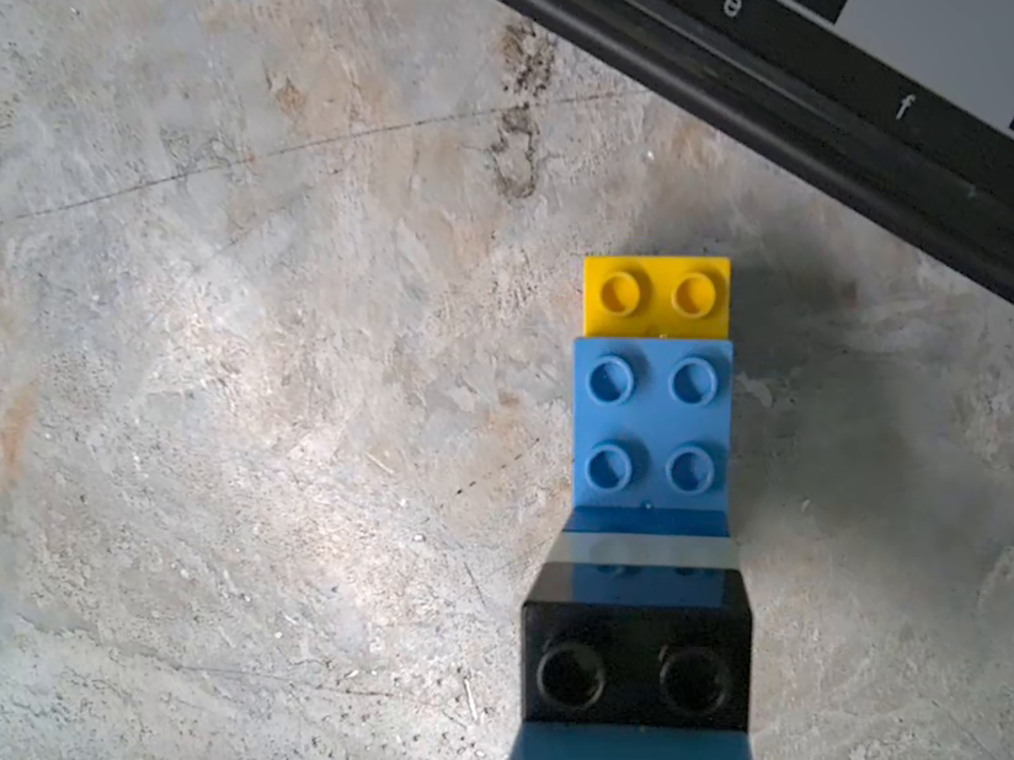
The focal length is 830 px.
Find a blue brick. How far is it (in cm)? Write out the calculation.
Pixel: (650, 389)
Opposite edges: (575, 422), (730, 426)
Size in the image = sqrt((730 - 575)^2 + (426 - 422)^2) = 155 px
Real size ≈ 2.9 cm
Distance from the camera = focal length * real size / size in the image = 830 * 2.9 / 155 = 15.5 cm
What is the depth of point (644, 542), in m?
0.142
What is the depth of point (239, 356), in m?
0.231
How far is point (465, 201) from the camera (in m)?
0.216
